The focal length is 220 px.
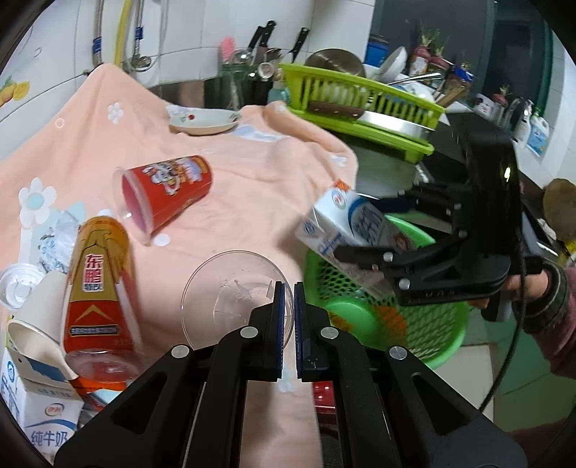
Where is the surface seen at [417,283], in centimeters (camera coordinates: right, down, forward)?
(7.9, 3.1, 11.9)

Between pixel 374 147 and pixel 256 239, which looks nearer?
pixel 256 239

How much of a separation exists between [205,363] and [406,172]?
527 millimetres

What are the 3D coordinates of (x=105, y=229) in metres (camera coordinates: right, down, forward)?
(-0.168, -0.002, 0.151)

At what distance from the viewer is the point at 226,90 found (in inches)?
21.98

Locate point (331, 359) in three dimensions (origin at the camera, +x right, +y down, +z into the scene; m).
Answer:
(0.015, 0.045, 0.069)

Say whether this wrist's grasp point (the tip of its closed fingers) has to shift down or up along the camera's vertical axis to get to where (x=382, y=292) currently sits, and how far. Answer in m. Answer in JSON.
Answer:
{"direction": "down", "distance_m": 0.022}

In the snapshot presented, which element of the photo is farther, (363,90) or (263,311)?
(363,90)

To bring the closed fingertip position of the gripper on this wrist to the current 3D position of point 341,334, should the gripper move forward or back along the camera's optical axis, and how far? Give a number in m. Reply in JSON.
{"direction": "back", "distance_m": 0.054}

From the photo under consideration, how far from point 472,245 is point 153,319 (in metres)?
0.262

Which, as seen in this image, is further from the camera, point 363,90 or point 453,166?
point 453,166

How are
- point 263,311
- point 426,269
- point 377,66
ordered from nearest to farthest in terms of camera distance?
1. point 263,311
2. point 426,269
3. point 377,66

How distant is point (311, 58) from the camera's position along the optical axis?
1.472 feet

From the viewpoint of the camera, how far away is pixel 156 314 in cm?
16.5

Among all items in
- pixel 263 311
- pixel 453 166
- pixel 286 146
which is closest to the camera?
pixel 263 311

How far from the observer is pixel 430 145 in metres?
0.464

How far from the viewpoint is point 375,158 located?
18.81 inches

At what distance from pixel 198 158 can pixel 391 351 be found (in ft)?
0.918

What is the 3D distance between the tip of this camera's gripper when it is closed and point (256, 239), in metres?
0.122

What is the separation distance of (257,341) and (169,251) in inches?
7.27

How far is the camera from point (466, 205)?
0.147 meters

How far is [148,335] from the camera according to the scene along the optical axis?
0.149 metres

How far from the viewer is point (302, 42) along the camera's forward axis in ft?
1.797

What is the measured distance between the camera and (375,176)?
413 millimetres

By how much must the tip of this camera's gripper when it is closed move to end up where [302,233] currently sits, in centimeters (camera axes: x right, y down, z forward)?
(1.2, -3.4, 6.4)

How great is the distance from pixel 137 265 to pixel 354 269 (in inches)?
8.68

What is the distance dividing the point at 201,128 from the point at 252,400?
48.2cm
